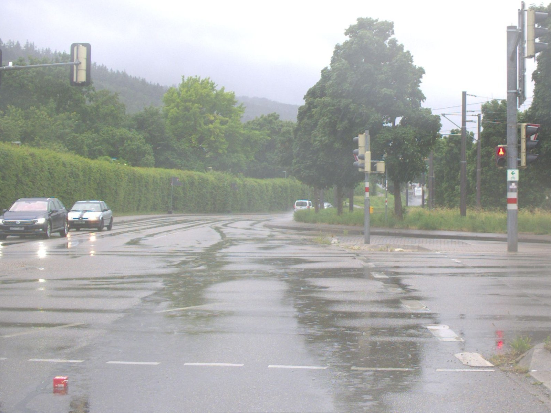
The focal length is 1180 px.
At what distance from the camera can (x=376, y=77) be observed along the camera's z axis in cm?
5299

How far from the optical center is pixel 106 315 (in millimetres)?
14184

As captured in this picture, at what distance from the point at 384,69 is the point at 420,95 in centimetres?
247

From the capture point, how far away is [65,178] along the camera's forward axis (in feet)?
227

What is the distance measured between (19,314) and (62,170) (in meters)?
54.8

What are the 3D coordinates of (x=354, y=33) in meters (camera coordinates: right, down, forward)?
(3.67, -7.99, 54.68)

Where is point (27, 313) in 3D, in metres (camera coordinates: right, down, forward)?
(-2.99, 1.29, 14.25)

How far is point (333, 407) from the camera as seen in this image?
27.1ft

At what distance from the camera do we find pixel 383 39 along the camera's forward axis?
52.9 m

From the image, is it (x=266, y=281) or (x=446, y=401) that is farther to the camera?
(x=266, y=281)

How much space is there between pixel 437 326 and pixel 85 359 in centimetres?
446

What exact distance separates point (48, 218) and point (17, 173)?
632 inches

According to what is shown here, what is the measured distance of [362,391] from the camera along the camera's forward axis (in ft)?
29.2

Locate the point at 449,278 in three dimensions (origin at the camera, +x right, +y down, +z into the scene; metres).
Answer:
(3.09, 1.27, 20.91)

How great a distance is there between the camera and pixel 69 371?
9.79m

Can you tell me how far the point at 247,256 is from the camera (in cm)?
2770

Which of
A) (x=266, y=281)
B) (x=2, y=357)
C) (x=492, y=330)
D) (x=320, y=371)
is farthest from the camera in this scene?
(x=266, y=281)

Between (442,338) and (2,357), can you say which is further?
(442,338)

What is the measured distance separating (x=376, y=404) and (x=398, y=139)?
43.9 metres

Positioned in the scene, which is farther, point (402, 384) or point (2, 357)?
point (2, 357)

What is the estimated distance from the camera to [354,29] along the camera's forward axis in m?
54.7

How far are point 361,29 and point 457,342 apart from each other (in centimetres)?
4402

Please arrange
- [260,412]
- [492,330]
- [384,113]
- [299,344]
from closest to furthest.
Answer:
[260,412], [299,344], [492,330], [384,113]
